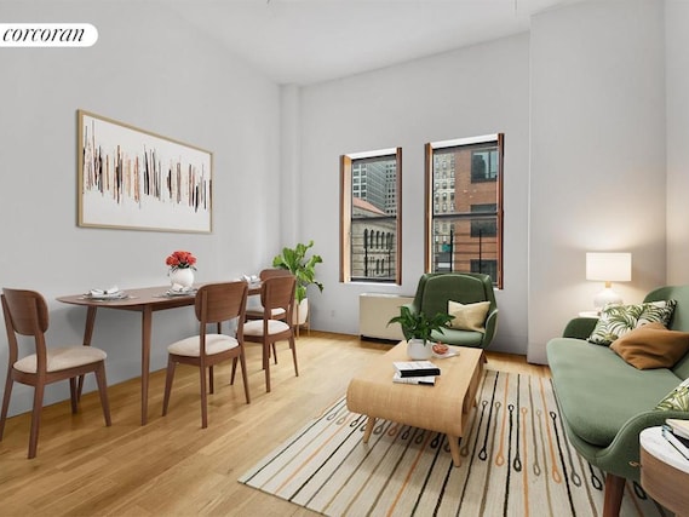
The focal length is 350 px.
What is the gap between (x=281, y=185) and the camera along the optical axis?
17.0ft

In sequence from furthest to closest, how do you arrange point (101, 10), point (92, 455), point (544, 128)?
point (544, 128)
point (101, 10)
point (92, 455)

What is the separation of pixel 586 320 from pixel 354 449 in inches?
85.1

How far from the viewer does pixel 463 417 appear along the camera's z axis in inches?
74.8

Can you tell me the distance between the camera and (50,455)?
200cm

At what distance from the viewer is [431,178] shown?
4.44 metres

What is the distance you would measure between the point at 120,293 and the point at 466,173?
383 centimetres

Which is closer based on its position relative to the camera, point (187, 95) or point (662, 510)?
point (662, 510)

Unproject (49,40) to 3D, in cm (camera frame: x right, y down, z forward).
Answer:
(-220, -162, 268)

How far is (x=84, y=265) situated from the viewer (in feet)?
9.48

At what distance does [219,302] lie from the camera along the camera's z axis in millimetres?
2505

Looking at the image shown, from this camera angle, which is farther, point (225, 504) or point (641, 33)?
point (641, 33)

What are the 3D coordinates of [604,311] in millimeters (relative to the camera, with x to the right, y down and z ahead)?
(2045, 417, 2703)

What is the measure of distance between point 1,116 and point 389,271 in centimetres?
399

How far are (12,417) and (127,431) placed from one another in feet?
3.01

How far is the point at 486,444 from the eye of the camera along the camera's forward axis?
2.05 m

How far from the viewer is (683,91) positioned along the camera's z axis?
2701 millimetres

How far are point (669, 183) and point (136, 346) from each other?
497 centimetres

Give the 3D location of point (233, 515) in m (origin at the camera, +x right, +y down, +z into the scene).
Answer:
(-0.48, 1.11, 1.54)

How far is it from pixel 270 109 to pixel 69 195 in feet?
9.62

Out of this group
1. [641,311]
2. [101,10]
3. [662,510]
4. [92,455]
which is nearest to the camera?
[662,510]

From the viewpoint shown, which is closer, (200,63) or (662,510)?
(662,510)

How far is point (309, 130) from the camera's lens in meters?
5.16
